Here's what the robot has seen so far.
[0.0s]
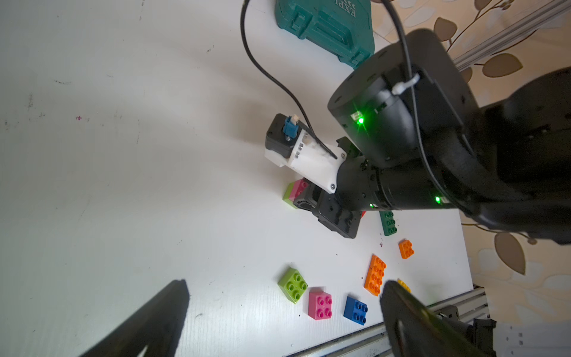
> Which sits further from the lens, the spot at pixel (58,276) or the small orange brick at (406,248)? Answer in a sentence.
Of the small orange brick at (406,248) and the spot at pixel (58,276), the one with the larger depth is the small orange brick at (406,248).
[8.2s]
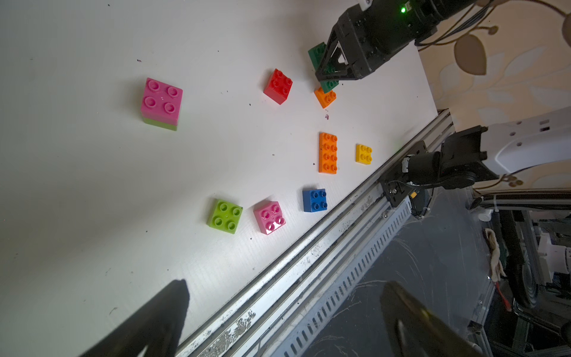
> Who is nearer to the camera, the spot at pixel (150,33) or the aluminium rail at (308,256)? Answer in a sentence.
Of the spot at pixel (150,33) and the aluminium rail at (308,256), the lower depth value goes to the spot at pixel (150,33).
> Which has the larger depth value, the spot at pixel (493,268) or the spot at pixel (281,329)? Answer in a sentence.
Ranking the spot at pixel (493,268) and the spot at pixel (281,329) by depth, the farther comes out as the spot at pixel (493,268).
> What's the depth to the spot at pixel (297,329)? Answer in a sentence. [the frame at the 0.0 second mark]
Relative to the camera, the spot at pixel (297,329) sits at a depth of 30.2 centimeters.
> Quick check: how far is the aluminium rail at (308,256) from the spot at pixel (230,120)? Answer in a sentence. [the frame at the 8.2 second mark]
The distance of the aluminium rail at (308,256) from the spot at pixel (230,120) is about 21.9 centimeters.
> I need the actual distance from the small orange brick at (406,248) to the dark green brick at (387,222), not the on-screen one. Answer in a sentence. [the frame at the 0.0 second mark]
The segment joining the small orange brick at (406,248) and the dark green brick at (387,222) has a length of 8.4 centimeters.
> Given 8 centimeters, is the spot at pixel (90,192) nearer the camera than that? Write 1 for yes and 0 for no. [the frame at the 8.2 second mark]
0
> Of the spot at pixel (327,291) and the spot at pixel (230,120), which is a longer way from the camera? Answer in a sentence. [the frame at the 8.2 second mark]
Checking the spot at pixel (327,291) against the spot at pixel (230,120), the farther from the camera turns out to be the spot at pixel (327,291).
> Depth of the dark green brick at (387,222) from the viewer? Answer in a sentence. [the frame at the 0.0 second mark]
Looking through the camera, the dark green brick at (387,222) is about 43.5 centimeters away.
